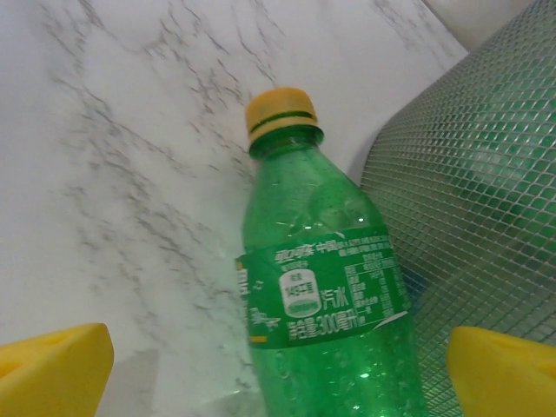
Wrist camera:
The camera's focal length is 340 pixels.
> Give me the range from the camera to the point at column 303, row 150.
13.0cm
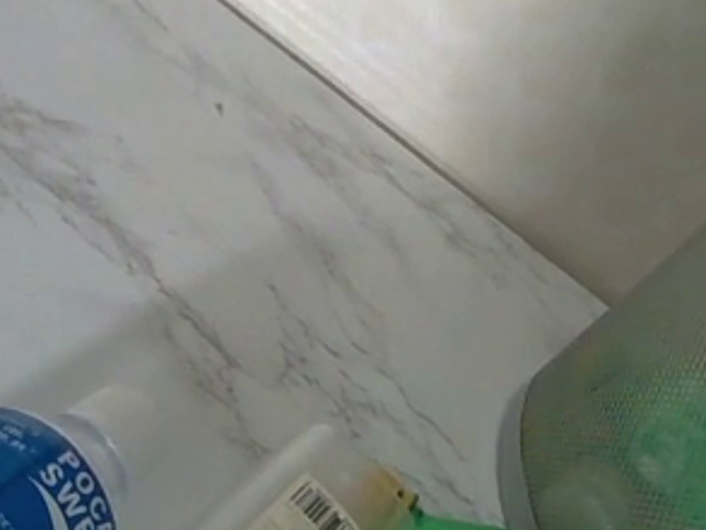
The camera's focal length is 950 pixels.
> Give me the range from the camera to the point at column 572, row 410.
42.9cm
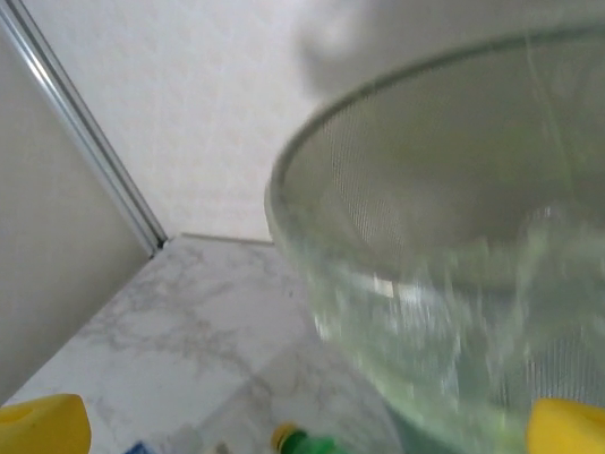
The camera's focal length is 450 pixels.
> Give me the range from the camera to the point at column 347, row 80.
47.9cm
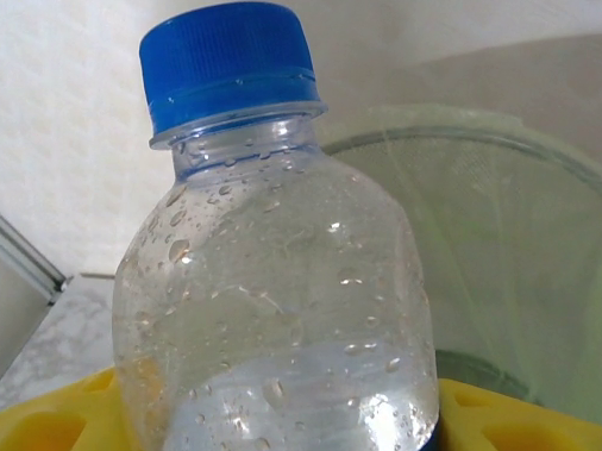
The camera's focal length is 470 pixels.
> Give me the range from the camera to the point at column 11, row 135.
56.3cm
